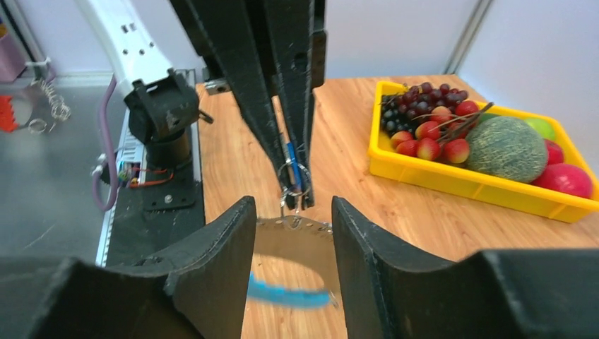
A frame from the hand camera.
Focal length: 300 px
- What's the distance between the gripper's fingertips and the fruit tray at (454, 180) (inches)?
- The straight-line distance between the gripper tips and the fruit tray at (454, 180) is 16.7 inches.
